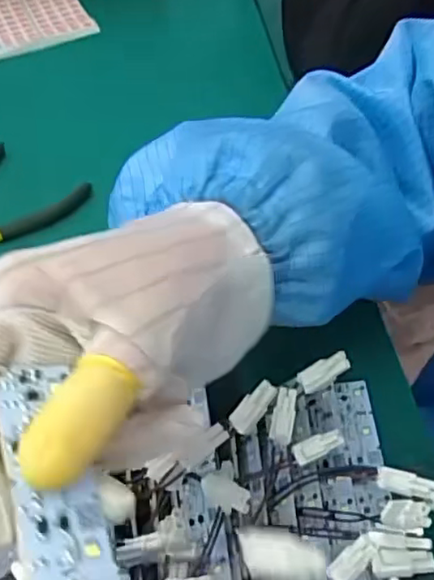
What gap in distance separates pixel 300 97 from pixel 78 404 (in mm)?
246

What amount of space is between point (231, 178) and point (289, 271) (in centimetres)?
4.2

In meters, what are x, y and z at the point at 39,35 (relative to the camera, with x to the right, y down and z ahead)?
(-0.168, -0.233, 0.581)

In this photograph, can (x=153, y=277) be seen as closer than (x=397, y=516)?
Yes

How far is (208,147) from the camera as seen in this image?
0.25m

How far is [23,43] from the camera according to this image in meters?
0.57

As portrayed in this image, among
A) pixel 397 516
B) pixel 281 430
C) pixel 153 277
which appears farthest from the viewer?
pixel 281 430

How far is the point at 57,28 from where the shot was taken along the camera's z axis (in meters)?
0.59

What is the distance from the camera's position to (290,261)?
9.31 inches

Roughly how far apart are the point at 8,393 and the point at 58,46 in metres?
0.49

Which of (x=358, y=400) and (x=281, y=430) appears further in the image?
(x=358, y=400)

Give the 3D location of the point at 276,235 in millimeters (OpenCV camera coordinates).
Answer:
(21, -19, 230)

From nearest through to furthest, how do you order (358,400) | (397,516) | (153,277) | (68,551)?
(68,551), (153,277), (397,516), (358,400)

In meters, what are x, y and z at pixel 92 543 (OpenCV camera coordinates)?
(-0.033, 0.067, 0.150)

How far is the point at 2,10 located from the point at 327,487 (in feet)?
1.80

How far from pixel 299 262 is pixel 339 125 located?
0.11 meters

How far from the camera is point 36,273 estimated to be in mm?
176

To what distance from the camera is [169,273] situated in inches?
7.37

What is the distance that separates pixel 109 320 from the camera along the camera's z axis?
16.9 centimetres

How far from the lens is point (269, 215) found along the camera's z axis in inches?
9.03

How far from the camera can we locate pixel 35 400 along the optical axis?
165mm

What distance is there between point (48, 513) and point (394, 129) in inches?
10.98

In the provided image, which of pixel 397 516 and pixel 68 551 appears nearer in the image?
pixel 68 551
